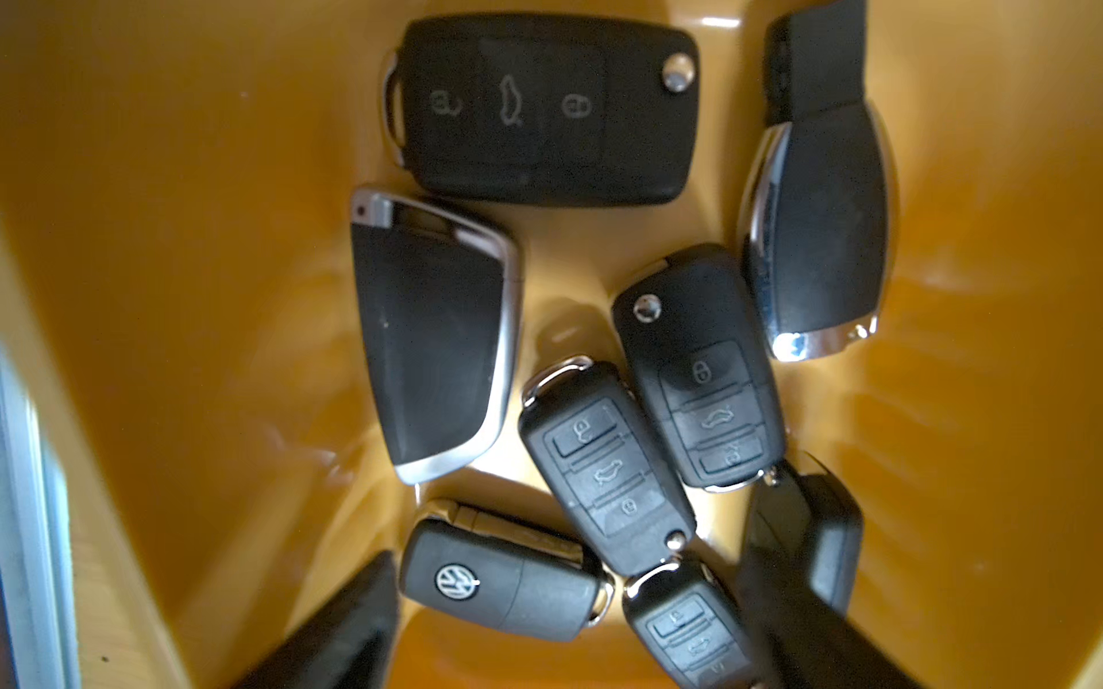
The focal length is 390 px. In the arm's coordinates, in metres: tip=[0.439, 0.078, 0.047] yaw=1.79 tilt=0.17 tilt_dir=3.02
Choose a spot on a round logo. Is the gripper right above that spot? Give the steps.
Round logo: at (457, 582)
Where the gripper would land: (561, 514)
Offset right in the image ≈ -0.034 m
Offset up in the image ≈ -0.026 m
Image right, in the arm's axes = (cos(yaw), sin(yaw)) = (cos(1.79), sin(1.79)) = (-0.217, 0.976)
Image up, in the arm's axes = (-sin(yaw), cos(yaw)) = (-0.976, -0.217)
Move = offset right * image right + offset up * image up = -0.034 * (-0.217, 0.976) + (-0.026) * (-0.976, -0.217) = (0.033, -0.028) m
New position = tip + move = (0.439, 0.078) + (0.033, -0.028) = (0.472, 0.050) m
Length of the move = sqrt(0.033^2 + (-0.028)^2) = 0.043 m
Lined up (within 0.02 m)? 0.043 >= 0.02, so no
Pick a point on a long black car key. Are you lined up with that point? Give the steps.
Long black car key: at (549, 106)
Where the gripper would land: (561, 514)
Offset right in the image ≈ -0.002 m
Offset up in the image ≈ 0.098 m
Image right, in the arm's axes = (cos(yaw), sin(yaw)) = (cos(1.79), sin(1.79)) = (-0.217, 0.976)
Image up, in the arm's axes = (-sin(yaw), cos(yaw)) = (-0.976, -0.217)
Move = offset right * image right + offset up * image up = -0.002 * (-0.217, 0.976) + 0.098 * (-0.976, -0.217) = (-0.095, -0.023) m
New position = tip + move = (0.439, 0.078) + (-0.095, -0.023) = (0.344, 0.055) m
Length of the move = sqrt((-0.095)^2 + (-0.023)^2) = 0.098 m
Lined up (within 0.02 m)? 0.098 >= 0.02, so no
